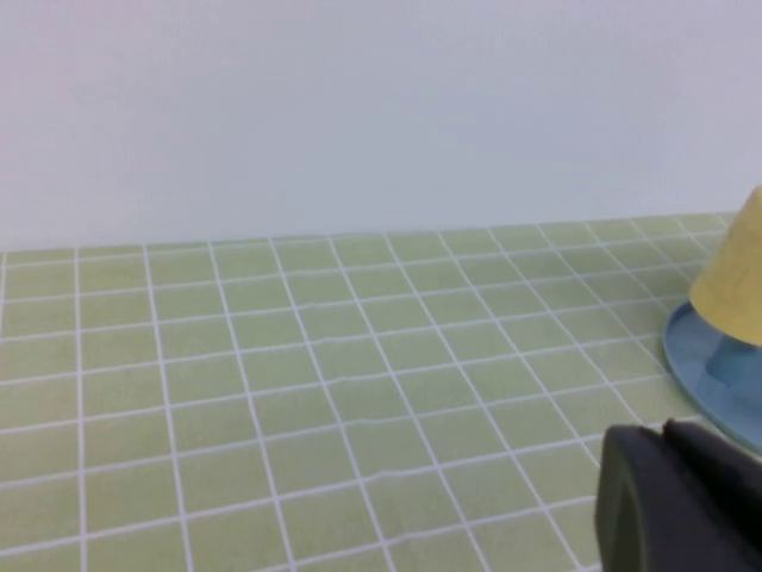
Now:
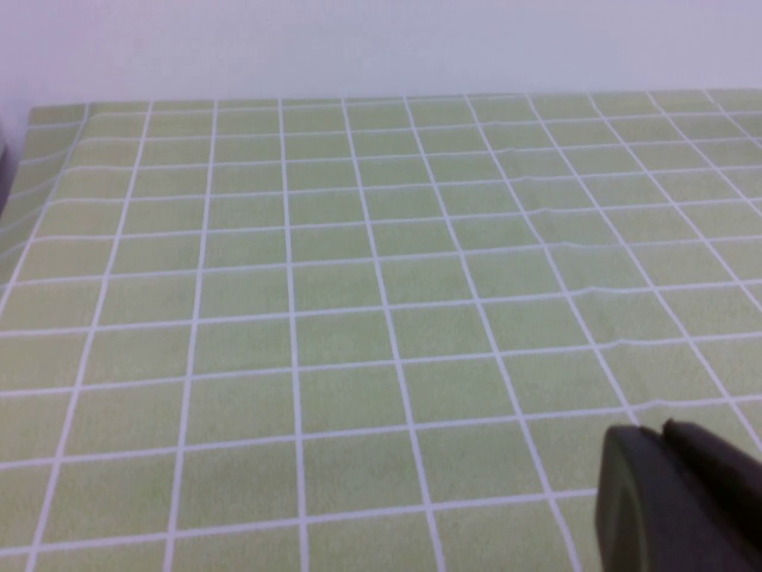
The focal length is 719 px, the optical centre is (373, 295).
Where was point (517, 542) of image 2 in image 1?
out of view
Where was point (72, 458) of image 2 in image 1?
out of view
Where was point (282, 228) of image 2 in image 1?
[74, 424]
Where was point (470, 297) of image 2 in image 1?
[266, 496]
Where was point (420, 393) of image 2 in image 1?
out of view
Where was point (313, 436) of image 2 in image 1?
out of view
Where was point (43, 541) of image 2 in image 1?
out of view
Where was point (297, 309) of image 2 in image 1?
[85, 530]
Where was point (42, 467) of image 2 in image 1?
out of view
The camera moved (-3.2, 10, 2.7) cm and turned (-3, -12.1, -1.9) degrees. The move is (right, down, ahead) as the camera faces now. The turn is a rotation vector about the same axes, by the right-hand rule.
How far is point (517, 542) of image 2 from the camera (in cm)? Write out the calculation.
Match in image 1: out of view, so can't triangulate
Estimated depth ≈ 31.1 cm
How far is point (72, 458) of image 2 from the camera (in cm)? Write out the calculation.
Match in image 1: out of view, so can't triangulate
Estimated depth ≈ 33.9 cm
